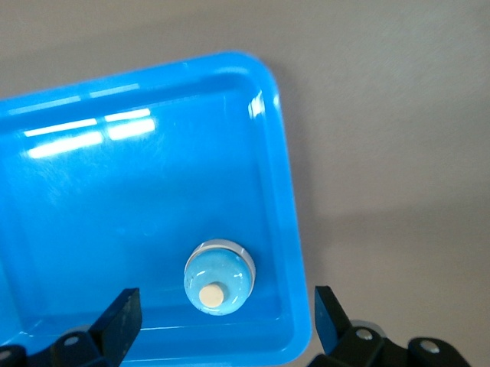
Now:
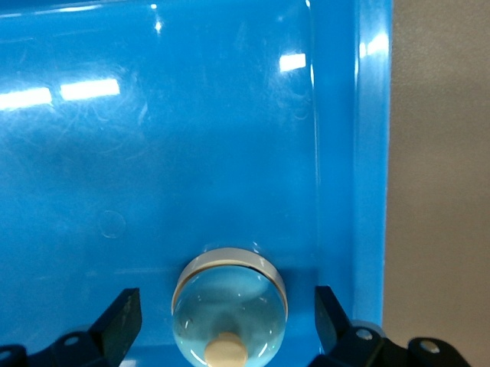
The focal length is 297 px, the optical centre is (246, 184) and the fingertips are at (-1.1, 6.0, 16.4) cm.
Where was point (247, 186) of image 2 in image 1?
[224, 200]
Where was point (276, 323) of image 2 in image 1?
[243, 282]
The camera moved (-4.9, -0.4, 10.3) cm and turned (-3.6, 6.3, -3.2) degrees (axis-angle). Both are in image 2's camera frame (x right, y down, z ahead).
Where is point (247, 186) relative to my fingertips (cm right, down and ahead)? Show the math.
Match in image 1: (224, 200)
Lens distortion: small
Corrected for the turn = (224, 200) rotated by (3.6, -6.3, 3.2) degrees = (190, 179)
Shift in x = 190 - 247 = -57 px
Pixels from centre = 190 - 246 = -56 px
Depth = (focal length * move right - pixels from centre * move ahead) / shift = (297 * (-4.9) - (-56) * 10.3) / (-57) = (-1455.3 - (-576.8)) / (-57) = -878.5 / (-57) = 15.4 cm
Right of the camera = (x - centre x) * depth / focal length = (247 - 246) * 15.4 / 297 = 0.1 cm
Down from the camera = (y - centre y) * depth / focal length = (186 - 184) * 15.4 / 297 = 0.1 cm
From the fingertips = (right, down, depth) - fingertips = (0.1, 0.1, 15.4) - (-1.1, 6.0, 16.4) = (1.2, -5.9, -1.0) cm
Would the fingertips close on that exact spot? no
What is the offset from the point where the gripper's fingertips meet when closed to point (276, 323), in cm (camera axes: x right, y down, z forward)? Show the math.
Match in image 1: (243, 282)
Lens distortion: small
Corrected for the turn = (243, 282) rotated by (3.6, -6.3, 3.2) degrees = (206, 261)
Shift in x = 206 - 276 = -70 px
Pixels from centre = 206 - 246 = -40 px
Depth = (focal length * move right - pixels from centre * move ahead) / shift = (297 * (-4.9) - (-40) * 10.3) / (-70) = (-1455.3 - (-412)) / (-70) = -1043.3 / (-70) = 14.9 cm
Right of the camera = (x - centre x) * depth / focal length = (276 - 246) * 14.9 / 297 = 1.5 cm
Down from the camera = (y - centre y) * depth / focal length = (323 - 184) * 14.9 / 297 = 7.0 cm
From the fingertips = (right, down, depth) - fingertips = (1.5, 7.0, 14.9) - (-1.1, 6.0, 16.4) = (2.6, 1.0, -1.5) cm
Would the fingertips close on that exact spot? maybe
